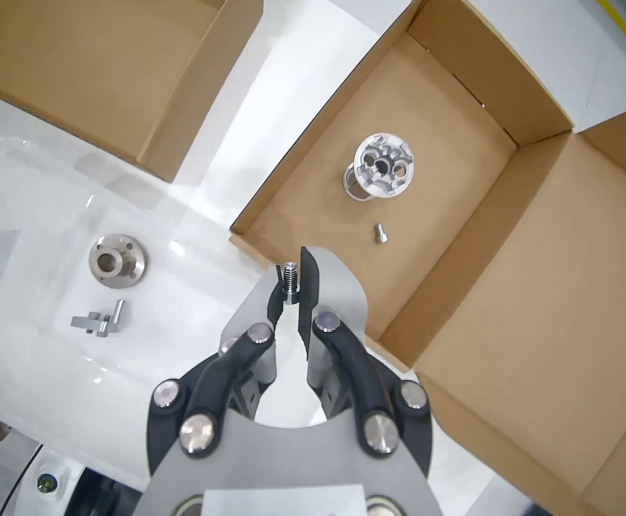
From where the camera sits, does the small threaded bolt at pixel column 290, row 279 lie nearer than the small bracket at pixel column 100, row 322? Answer yes or no.
Yes.
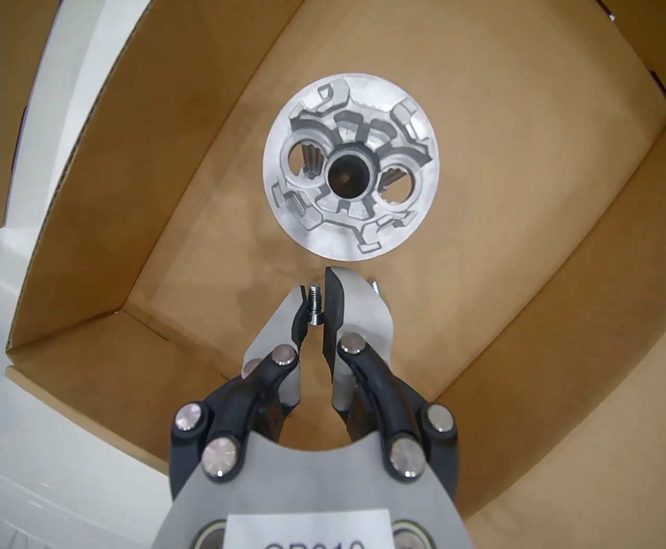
From where the camera sits, does the spot at column 582, row 331 lie nearer than the round metal hub at pixel column 350, row 166? Answer yes or no.
No.
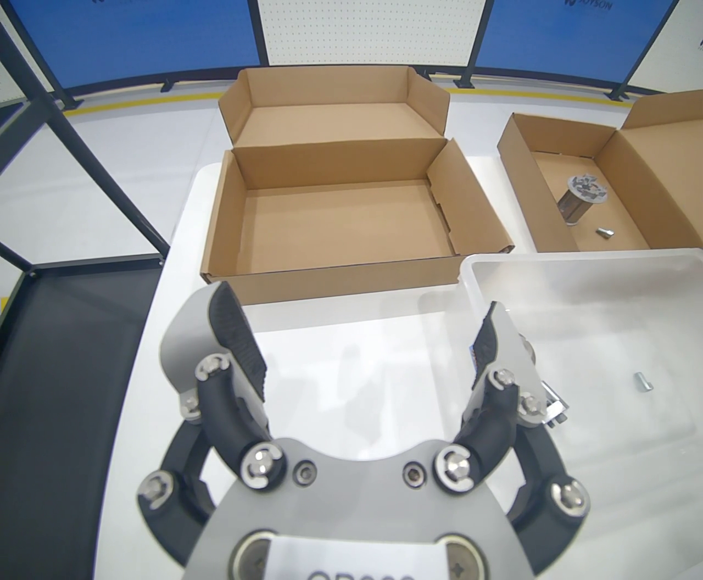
From where the camera sits, does the spot at column 374, row 59 lie nearer than the empty cardboard box at pixel column 340, row 219? Answer yes or no.
No.
